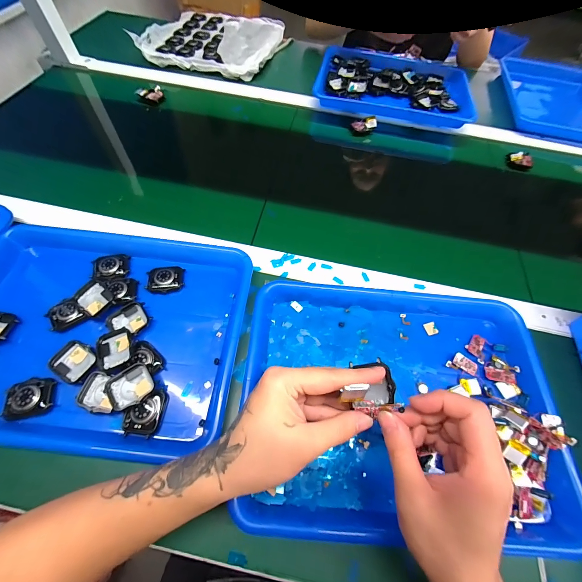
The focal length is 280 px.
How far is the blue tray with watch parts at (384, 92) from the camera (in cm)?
63.6
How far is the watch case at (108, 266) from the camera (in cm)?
37.3
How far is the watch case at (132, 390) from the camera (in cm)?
29.6
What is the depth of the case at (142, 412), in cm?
29.3
